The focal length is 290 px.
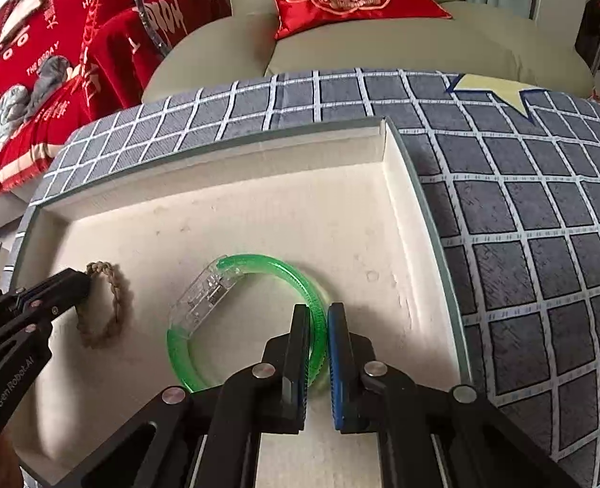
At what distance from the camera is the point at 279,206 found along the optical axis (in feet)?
0.542

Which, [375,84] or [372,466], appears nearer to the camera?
[372,466]

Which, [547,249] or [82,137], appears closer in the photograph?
[547,249]

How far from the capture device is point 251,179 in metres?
0.178

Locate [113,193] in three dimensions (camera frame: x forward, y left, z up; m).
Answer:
(0.179, 0.136, 0.036)

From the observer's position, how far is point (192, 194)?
18.2 cm

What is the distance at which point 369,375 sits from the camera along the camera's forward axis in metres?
0.076

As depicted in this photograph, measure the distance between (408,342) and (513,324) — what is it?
0.057 meters

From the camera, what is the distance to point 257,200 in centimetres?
17.0

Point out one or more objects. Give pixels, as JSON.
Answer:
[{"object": "clear green bangle", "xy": [248, 263]}]

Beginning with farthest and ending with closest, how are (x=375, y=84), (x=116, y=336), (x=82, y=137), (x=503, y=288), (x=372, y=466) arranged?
1. (x=82, y=137)
2. (x=375, y=84)
3. (x=116, y=336)
4. (x=503, y=288)
5. (x=372, y=466)

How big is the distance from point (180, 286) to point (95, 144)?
0.248 metres

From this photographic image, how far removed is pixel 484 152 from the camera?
0.539 feet

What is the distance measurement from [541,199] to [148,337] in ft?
0.832

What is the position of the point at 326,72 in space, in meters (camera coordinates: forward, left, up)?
(0.235, -0.023, 0.158)

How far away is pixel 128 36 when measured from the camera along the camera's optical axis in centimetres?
48.0

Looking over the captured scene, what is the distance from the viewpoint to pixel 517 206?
0.463ft

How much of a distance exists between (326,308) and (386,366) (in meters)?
0.057
